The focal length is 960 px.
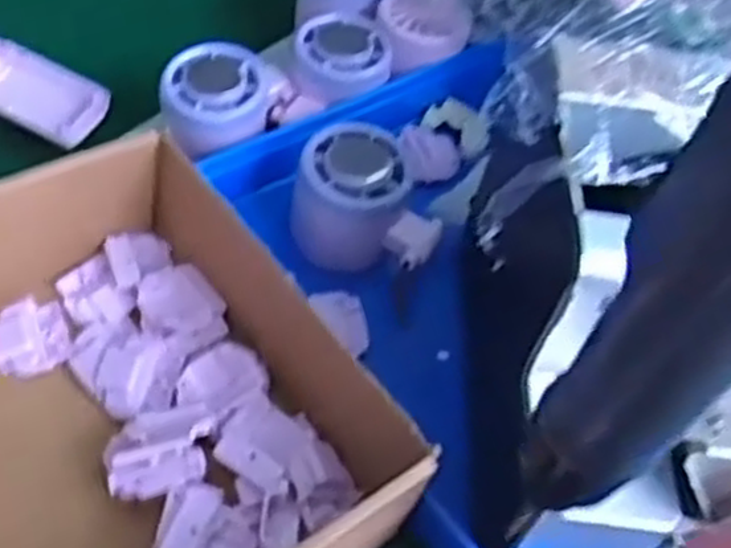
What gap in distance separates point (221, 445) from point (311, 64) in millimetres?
218

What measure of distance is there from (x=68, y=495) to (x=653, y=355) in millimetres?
261

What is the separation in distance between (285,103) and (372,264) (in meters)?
0.111

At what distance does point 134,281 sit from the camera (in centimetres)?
44.7

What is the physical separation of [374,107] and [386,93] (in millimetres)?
15

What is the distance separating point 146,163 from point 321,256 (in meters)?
0.099

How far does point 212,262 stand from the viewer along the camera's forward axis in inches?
17.84

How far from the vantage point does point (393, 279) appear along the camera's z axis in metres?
0.476

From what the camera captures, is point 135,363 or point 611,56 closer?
point 611,56

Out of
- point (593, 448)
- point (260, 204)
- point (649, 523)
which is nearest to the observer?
point (593, 448)

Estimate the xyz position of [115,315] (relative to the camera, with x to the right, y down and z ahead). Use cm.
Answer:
(-11.7, 1.9, 44.4)

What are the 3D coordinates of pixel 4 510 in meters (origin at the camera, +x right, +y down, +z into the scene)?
(-0.148, 0.096, 0.386)

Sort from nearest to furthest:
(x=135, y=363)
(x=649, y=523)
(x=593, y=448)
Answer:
1. (x=593, y=448)
2. (x=649, y=523)
3. (x=135, y=363)

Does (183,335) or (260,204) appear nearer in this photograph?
(183,335)

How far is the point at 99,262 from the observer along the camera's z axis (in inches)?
18.12

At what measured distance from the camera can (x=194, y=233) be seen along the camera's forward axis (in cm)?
45.8

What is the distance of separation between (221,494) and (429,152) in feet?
0.769

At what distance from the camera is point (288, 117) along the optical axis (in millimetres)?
524

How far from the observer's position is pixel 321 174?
45.3cm

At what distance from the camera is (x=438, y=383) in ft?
1.492

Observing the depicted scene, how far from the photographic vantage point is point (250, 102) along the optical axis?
1.610 feet

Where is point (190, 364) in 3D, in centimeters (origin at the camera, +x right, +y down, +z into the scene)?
(-7.9, 4.0, 43.0)

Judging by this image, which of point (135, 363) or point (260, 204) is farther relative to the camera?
point (260, 204)
